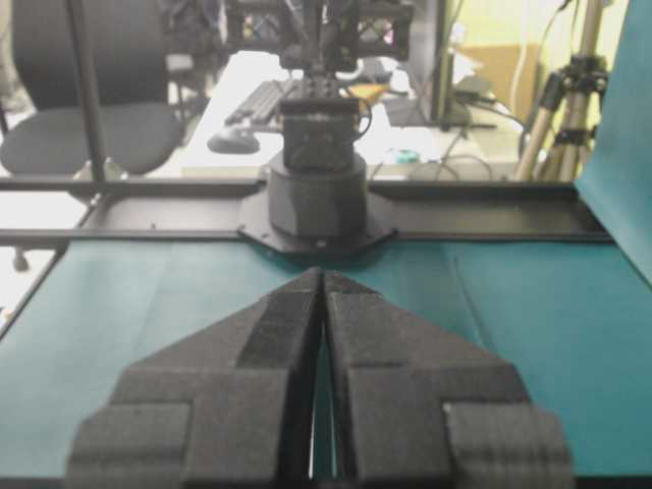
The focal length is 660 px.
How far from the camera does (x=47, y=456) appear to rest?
0.51m

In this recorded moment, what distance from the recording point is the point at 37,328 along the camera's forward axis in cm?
65.7

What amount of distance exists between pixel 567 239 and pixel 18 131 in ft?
5.27

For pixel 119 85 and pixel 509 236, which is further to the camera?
pixel 119 85

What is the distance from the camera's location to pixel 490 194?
0.93 m

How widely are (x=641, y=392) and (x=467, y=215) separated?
0.36 metres

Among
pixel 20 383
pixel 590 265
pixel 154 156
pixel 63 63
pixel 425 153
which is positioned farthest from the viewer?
pixel 63 63

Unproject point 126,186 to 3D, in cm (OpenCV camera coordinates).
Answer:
(-27.6, -9.5, 93.5)

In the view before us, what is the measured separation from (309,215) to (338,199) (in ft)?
0.13

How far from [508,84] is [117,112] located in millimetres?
1401

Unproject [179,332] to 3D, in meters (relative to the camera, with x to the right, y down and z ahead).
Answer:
(-0.140, 0.077, 0.653)

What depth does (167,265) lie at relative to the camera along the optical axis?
76.8 centimetres

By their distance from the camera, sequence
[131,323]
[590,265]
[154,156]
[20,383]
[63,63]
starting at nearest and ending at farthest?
[20,383]
[131,323]
[590,265]
[154,156]
[63,63]

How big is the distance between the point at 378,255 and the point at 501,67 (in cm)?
186.2

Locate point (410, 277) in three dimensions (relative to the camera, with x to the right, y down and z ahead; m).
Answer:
(0.099, 0.026, 0.744)

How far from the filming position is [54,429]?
0.54m

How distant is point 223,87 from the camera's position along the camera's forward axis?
5.954ft

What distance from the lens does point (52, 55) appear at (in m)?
1.93

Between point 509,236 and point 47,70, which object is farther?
point 47,70

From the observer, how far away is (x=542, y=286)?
2.390 feet

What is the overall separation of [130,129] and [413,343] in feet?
6.05

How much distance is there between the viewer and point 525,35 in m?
2.39

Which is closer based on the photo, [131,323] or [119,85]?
[131,323]
